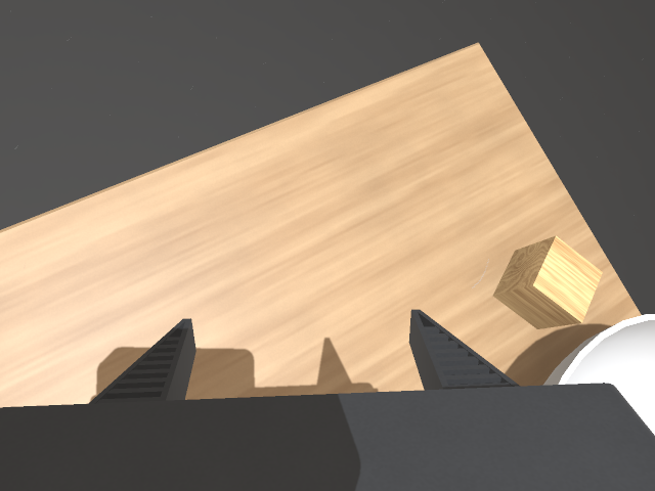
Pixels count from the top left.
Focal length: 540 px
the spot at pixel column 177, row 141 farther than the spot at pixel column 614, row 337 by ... 76.3 cm
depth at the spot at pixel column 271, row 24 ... 118.5 cm
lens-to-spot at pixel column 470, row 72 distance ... 34.6 cm
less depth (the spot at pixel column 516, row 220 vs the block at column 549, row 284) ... The block at column 549, row 284
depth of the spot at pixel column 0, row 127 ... 94.1 cm
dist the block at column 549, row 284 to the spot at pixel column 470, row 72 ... 14.7 cm
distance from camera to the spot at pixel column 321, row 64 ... 120.2 cm
